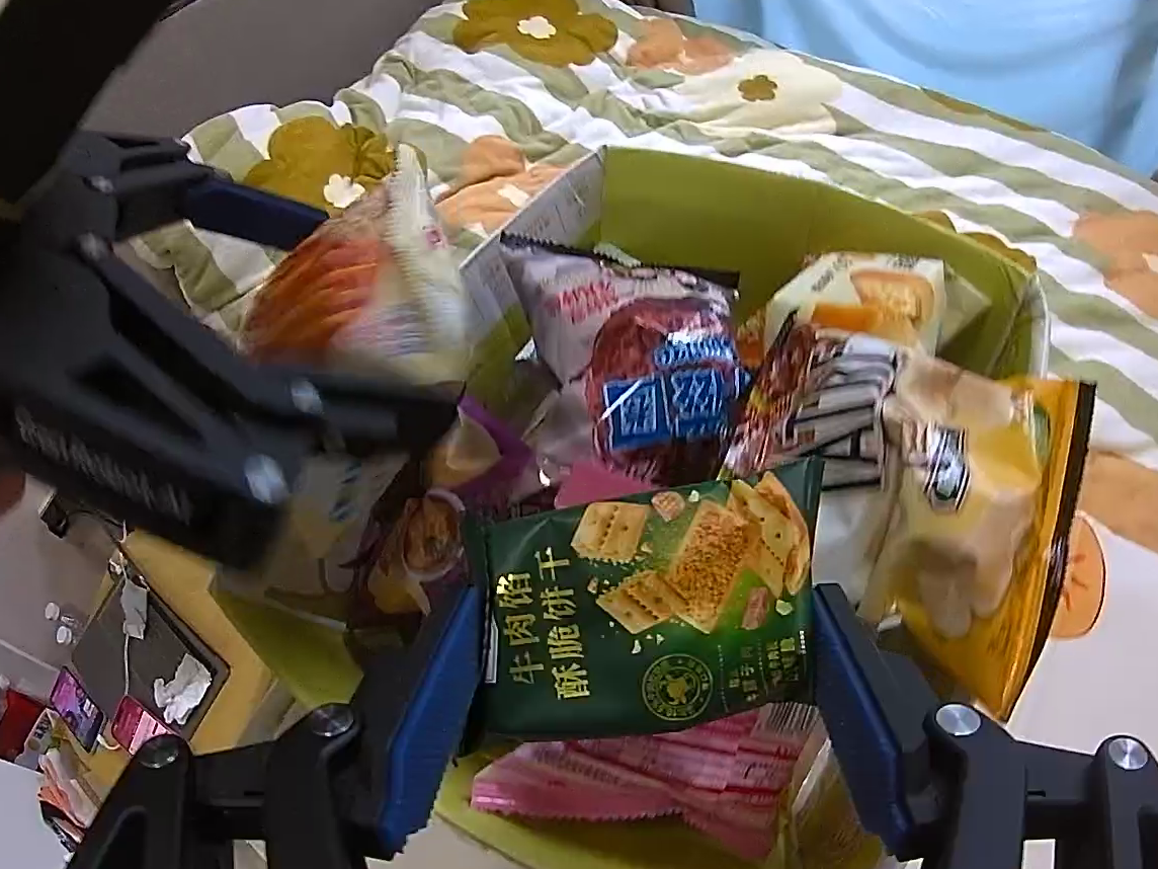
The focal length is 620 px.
<question>What's the camera depth reading for the headboard?</question>
<answer>About 836 millimetres</answer>
<question>How much is the width of the green cracker bag?</question>
<answer>About 61 millimetres</answer>
<question>How far does the camera sit from the green cracker bag?</question>
<answer>About 110 millimetres</answer>
